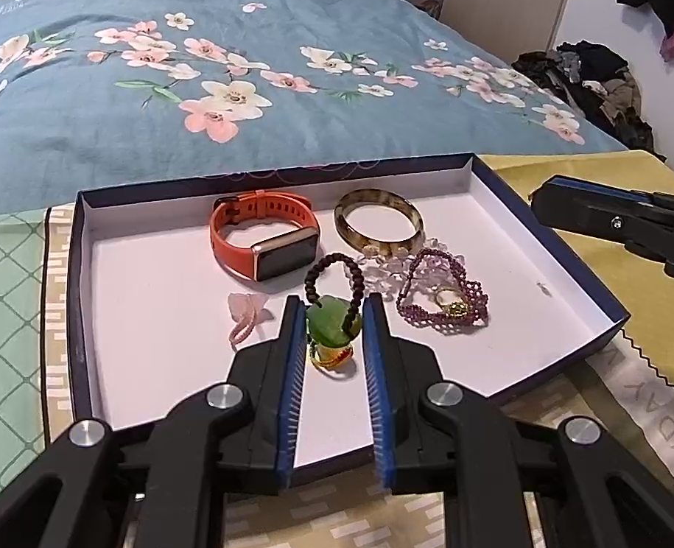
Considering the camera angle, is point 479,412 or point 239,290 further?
point 239,290

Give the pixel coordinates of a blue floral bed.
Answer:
(180, 51)

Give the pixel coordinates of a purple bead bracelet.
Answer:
(443, 301)

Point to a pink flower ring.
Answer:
(247, 314)

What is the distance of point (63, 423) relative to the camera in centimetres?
17.5

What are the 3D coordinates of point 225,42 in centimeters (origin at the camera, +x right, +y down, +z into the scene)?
(-20.7, -41.6, 73.2)

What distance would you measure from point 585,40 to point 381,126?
1.61 meters

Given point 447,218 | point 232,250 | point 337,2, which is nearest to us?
point 232,250

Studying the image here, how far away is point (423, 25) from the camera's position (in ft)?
3.44

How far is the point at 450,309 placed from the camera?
0.26 m

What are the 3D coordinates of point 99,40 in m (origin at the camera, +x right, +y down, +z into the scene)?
(-0.369, -0.341, 0.557)

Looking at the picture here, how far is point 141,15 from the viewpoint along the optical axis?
681 millimetres

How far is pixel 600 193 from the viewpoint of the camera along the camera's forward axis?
0.16 m

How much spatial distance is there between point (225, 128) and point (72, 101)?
19.1cm

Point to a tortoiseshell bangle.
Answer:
(378,222)

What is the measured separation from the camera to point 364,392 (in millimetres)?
221

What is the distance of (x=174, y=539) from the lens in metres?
0.05

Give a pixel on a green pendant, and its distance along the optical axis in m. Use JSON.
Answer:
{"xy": [332, 325], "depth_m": 0.127}

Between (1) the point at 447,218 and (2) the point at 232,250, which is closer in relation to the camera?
(2) the point at 232,250

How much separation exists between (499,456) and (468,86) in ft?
2.76

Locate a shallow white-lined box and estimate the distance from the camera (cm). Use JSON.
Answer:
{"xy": [150, 308], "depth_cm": 23.0}

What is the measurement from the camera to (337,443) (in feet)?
0.65

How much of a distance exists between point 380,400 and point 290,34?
3.116 ft
